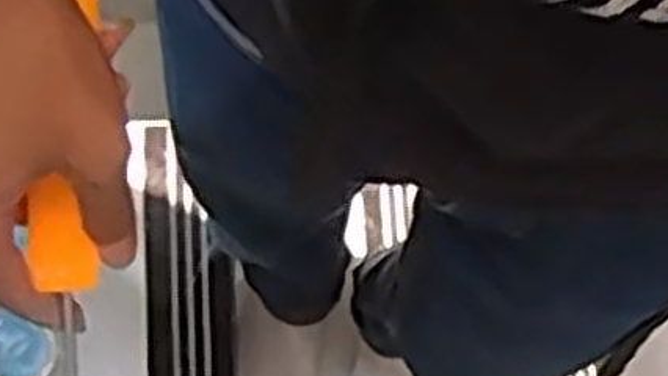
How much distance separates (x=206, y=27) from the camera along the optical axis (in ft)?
1.902

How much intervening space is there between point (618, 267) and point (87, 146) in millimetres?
307

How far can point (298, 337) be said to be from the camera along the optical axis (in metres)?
1.417

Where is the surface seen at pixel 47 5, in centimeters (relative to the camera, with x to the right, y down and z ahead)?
(-9.5, -6.1, 39.4)

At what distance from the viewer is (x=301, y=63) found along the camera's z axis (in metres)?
0.523

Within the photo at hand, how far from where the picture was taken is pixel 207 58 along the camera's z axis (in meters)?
0.600

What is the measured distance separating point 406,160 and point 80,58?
7.62 inches

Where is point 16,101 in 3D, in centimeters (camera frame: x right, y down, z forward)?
(-10.8, -3.0, 40.0)

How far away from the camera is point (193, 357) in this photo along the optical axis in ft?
4.161

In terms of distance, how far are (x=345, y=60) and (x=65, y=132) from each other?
0.458 ft

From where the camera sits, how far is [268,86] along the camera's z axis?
564mm

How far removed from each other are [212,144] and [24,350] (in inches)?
19.19

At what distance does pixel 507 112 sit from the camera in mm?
505

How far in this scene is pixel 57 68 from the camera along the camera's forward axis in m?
0.399

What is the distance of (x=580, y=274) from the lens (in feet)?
2.047

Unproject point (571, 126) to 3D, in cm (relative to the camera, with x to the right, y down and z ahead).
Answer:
(9.5, -2.4, 50.5)
